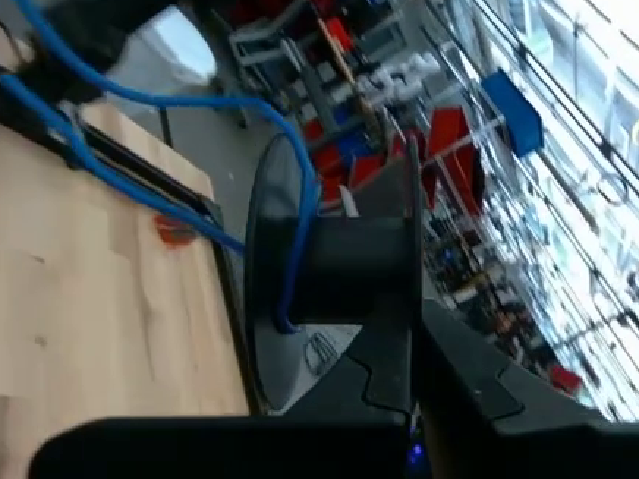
Q: Guess how far the black spool located at (x=334, y=255) is from the lens. Give it in feet. Reply in plain English.
A: Somewhere near 0.4 ft.
Q: what depth is the point at (x=485, y=303) at
Give it in feet. Reply in plain English.
A: I'd say 15.4 ft.
Q: Looking at this photo, is the point at (x=94, y=372) or the point at (x=553, y=13) farther from where the picture was taken? Reply in plain English.
A: My answer is the point at (x=553, y=13).
Q: Camera-to-point at (x=519, y=106) range? Give it in feet. Reply in plain English.
A: I'd estimate 9.7 ft.
Q: Which of the two, the point at (x=386, y=336) or the point at (x=156, y=114), is further from the camera? Reply in plain English.
A: My answer is the point at (x=156, y=114).
